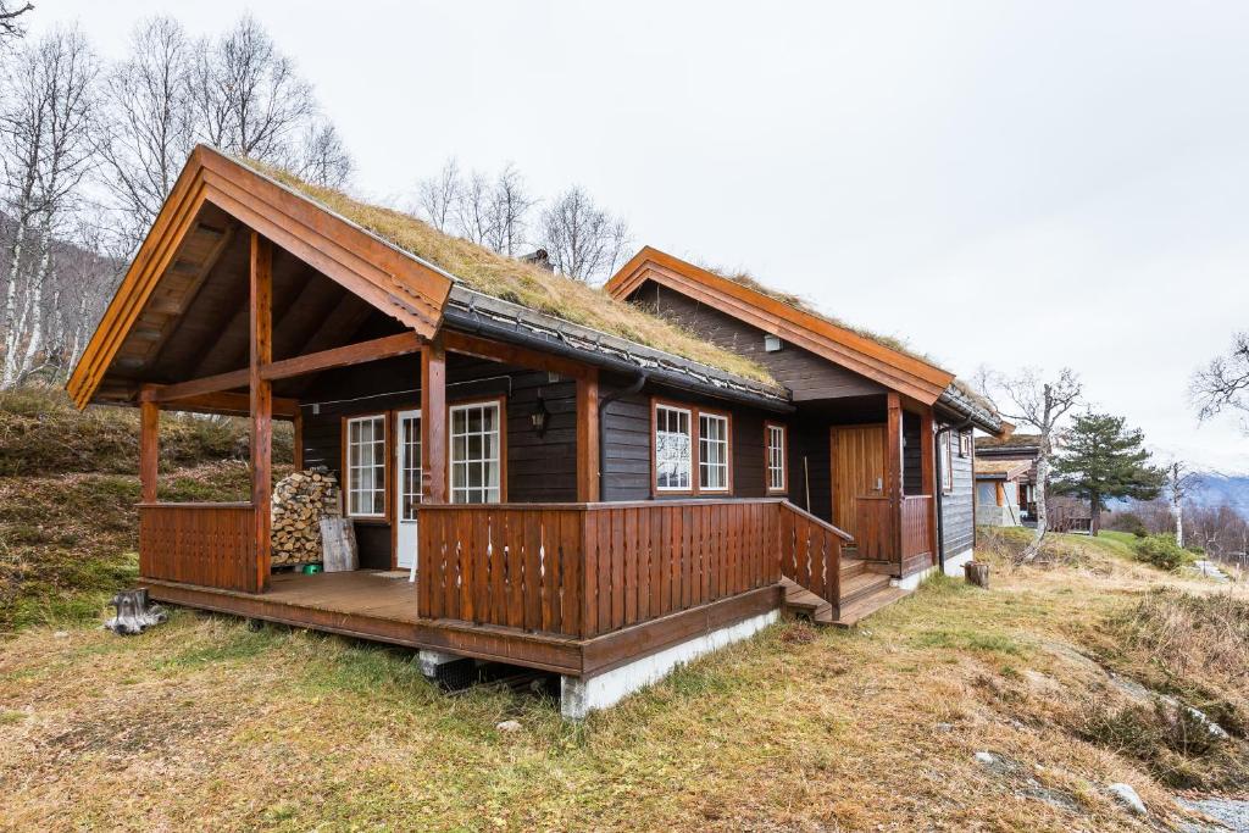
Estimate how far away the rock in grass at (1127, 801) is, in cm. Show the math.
Endpoints: (1113, 783), (1146, 814)
Actual size: about 24.5 cm
Size in pixels = sqrt((1146 - 1113)^2 + (814 - 783)^2) = 45 px
Focal length: about 680 px
Distance from the camera = focal length * actual size / size in pixels = 680 * 24.5 / 45 = 370.2 cm
